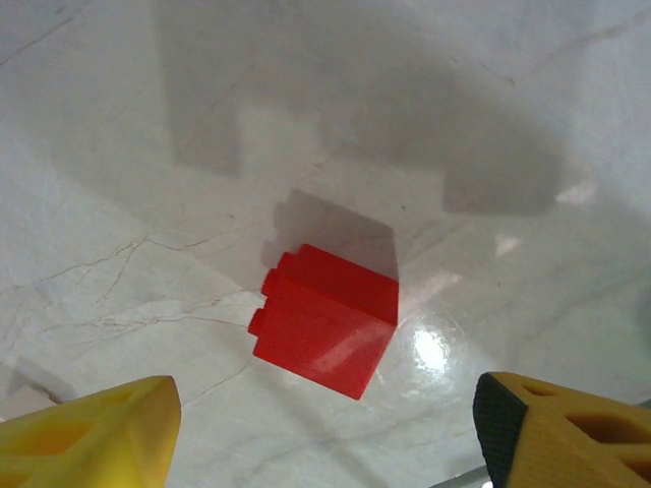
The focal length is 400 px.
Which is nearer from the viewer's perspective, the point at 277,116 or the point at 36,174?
the point at 277,116

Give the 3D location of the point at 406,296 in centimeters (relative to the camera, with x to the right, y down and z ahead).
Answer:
(3.2, 1.9, 14.8)

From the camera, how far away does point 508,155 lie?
4.95 inches

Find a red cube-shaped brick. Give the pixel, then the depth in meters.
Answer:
[326, 320], 0.121 meters

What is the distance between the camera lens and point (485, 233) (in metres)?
0.135

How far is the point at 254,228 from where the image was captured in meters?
0.151

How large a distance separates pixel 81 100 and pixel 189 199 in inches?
2.13

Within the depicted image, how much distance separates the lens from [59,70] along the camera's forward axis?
14.6 centimetres

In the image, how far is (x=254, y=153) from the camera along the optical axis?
0.142 m

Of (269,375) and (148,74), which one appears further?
(269,375)

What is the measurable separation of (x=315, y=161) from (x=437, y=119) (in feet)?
0.138

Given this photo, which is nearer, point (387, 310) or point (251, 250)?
point (387, 310)

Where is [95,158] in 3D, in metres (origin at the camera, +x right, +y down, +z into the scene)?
(-0.088, -0.034, 0.155)

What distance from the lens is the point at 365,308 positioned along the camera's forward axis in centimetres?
12.0

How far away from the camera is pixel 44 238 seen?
0.565ft

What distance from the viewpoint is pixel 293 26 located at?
0.414 feet

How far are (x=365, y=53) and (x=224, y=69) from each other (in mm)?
48

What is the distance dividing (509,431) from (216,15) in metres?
0.142
